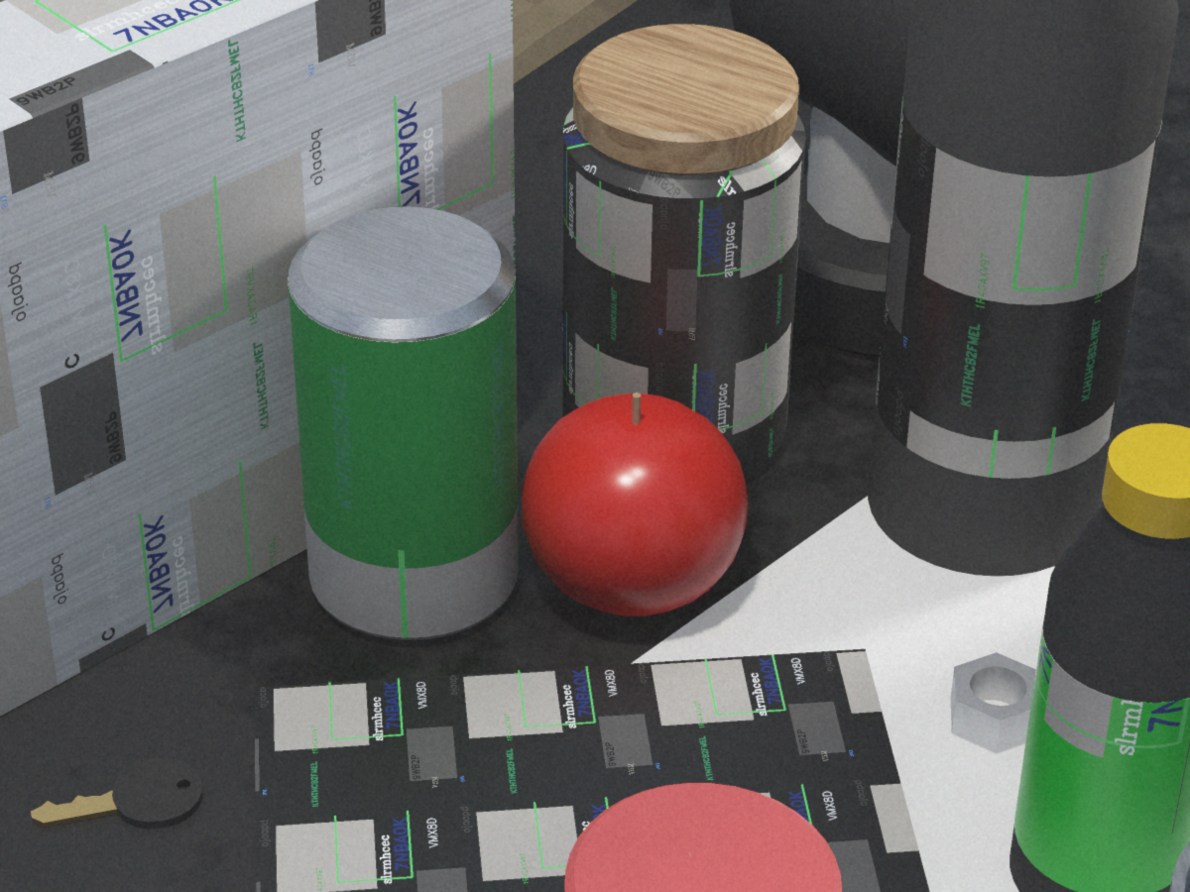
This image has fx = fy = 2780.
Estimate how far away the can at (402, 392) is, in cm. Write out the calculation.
Real span: about 13.3 cm
Edges: (400, 207), (407, 640)
Apparent span = sqrt((407 - 400)^2 + (640 - 207)^2) = 433 px
Depth = focal length * real span / apparent span = 2780 * 13.3 / 433 = 85.4 cm
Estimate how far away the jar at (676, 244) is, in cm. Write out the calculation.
Real span: about 11.9 cm
Edges: (667, 397), (691, 23)
Apparent span = sqrt((691 - 667)^2 + (397 - 23)^2) = 375 px
Depth = focal length * real span / apparent span = 2780 * 11.9 / 375 = 88.2 cm
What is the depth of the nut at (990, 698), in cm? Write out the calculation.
Real span: about 3.0 cm
Edges: (983, 748), (997, 652)
Apparent span = sqrt((997 - 983)^2 + (748 - 652)^2) = 97 px
Depth = focal length * real span / apparent span = 2780 * 3.0 / 97 = 86.0 cm
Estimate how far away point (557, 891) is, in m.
0.757
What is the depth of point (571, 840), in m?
0.772
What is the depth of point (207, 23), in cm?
77.0
